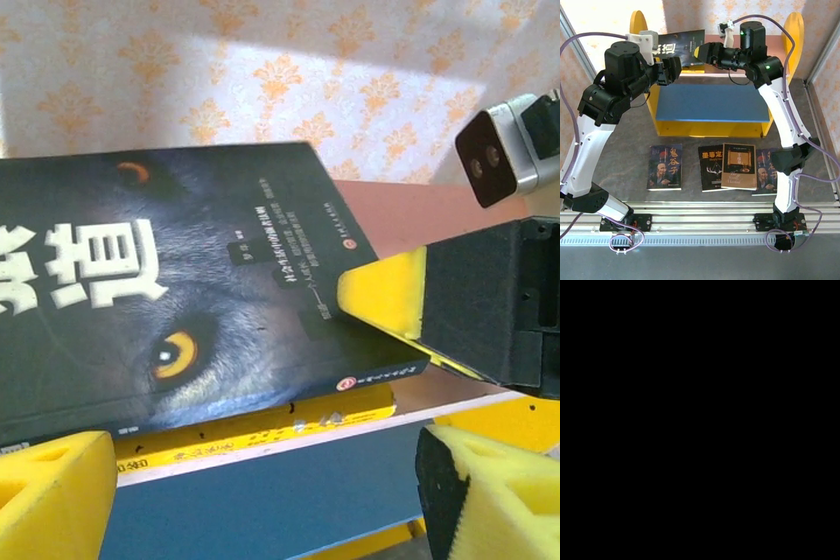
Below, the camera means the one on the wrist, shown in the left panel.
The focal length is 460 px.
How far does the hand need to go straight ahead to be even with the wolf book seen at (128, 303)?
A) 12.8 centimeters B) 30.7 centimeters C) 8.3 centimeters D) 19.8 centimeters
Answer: C
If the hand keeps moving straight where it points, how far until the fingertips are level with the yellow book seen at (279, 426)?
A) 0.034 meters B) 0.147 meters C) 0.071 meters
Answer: C
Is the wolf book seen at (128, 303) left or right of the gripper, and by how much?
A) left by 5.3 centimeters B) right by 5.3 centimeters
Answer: A
